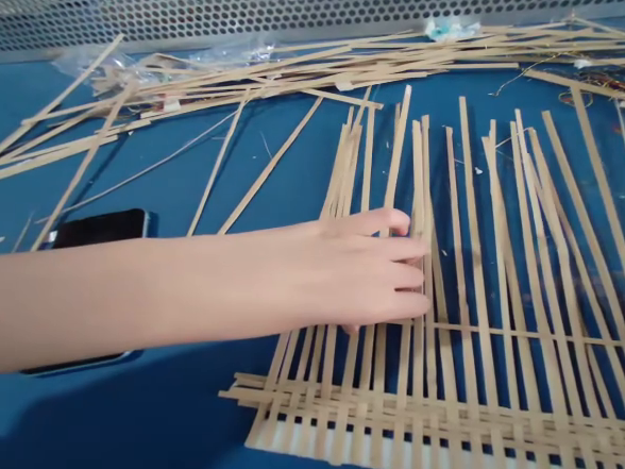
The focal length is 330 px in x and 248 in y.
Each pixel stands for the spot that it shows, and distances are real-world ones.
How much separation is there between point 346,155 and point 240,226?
0.115m

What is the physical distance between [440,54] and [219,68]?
24.9cm

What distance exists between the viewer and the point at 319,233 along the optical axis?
6.23 inches

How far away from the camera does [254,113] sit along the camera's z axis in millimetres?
349

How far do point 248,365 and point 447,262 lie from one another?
15.1cm

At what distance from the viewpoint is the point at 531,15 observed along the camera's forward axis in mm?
346

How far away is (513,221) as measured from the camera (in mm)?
223

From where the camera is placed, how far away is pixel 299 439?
0.177 metres

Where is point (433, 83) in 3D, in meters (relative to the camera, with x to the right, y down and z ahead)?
(0.120, -0.198, 0.316)

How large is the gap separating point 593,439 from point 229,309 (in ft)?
0.615

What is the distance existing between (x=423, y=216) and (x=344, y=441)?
0.172 meters

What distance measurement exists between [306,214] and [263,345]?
0.416 feet

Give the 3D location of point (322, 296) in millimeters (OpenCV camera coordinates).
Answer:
(5, 34, 138)

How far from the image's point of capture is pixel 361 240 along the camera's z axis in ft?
0.519

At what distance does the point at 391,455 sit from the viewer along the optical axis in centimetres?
16.5

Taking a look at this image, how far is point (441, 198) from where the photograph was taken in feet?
0.800

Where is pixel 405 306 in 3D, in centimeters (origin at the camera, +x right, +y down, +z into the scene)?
(4.6, 4.6, 16.2)

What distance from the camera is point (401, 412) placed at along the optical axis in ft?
0.565
